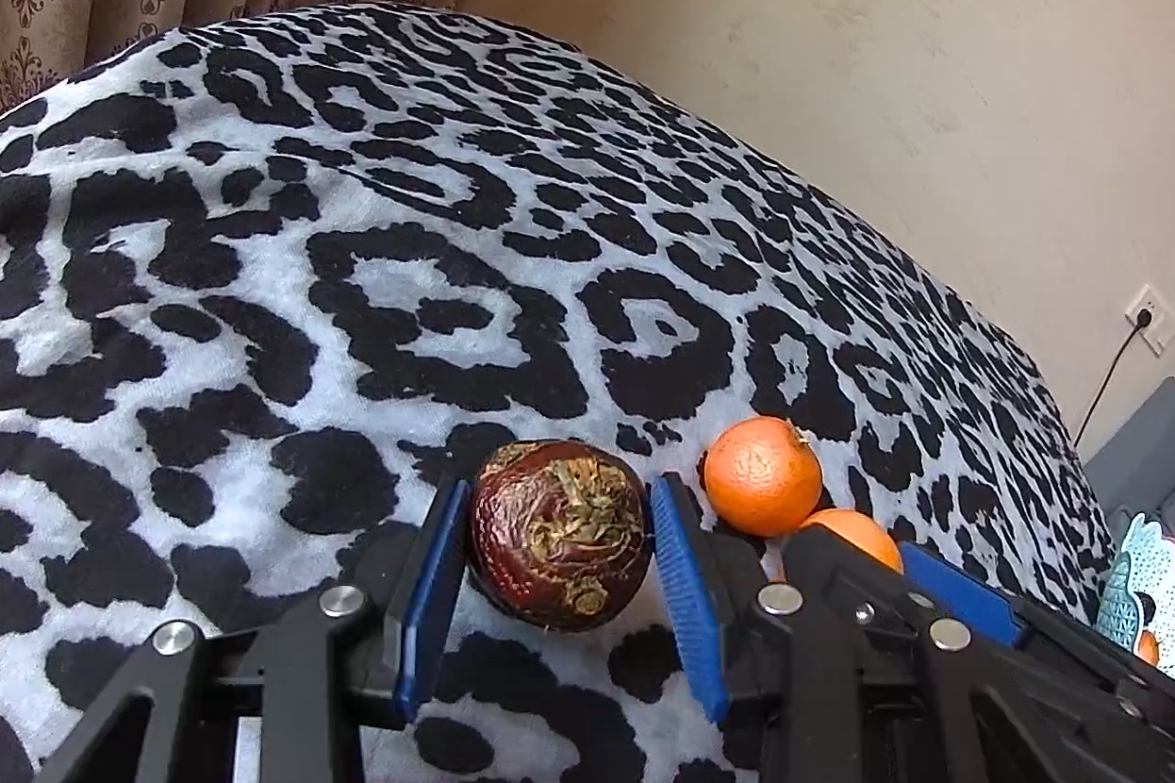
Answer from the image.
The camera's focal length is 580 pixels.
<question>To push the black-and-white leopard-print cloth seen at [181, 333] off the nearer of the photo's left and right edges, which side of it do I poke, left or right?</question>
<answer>right</answer>
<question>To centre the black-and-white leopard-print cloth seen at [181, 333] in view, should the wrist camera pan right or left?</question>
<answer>left</answer>
